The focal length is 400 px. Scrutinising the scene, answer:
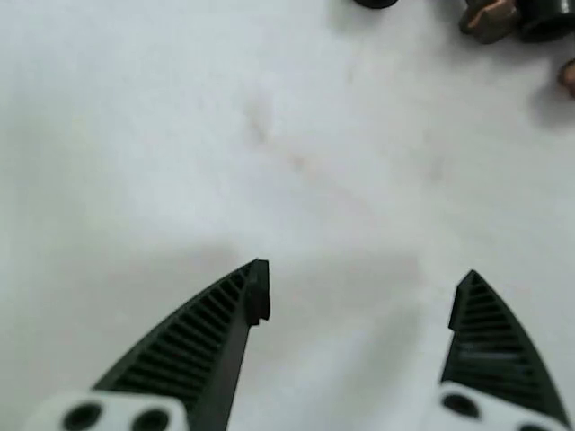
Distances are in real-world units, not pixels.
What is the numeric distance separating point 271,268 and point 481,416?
8.1 centimetres

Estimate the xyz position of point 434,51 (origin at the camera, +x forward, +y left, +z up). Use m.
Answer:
(0.143, -0.052, 0.057)

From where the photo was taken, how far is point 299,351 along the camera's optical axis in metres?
0.14

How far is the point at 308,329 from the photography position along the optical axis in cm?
13.5

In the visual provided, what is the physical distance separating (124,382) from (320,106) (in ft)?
0.34

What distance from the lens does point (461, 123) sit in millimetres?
140

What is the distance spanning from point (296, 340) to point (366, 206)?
0.05 metres

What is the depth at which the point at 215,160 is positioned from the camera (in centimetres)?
14.4

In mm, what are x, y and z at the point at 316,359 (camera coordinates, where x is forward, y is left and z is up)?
(134, -10, -48)

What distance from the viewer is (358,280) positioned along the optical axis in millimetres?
136

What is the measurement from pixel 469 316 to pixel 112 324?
11.2 cm

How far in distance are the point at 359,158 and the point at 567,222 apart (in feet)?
0.23

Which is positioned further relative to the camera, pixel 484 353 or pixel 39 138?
pixel 39 138

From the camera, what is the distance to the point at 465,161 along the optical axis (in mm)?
139

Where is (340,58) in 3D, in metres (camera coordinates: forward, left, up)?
(0.145, -0.019, 0.056)

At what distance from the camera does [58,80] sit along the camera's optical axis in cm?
15.1

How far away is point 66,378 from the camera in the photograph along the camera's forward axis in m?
0.14

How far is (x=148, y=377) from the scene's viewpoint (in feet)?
0.28

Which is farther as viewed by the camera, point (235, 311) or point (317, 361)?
point (317, 361)
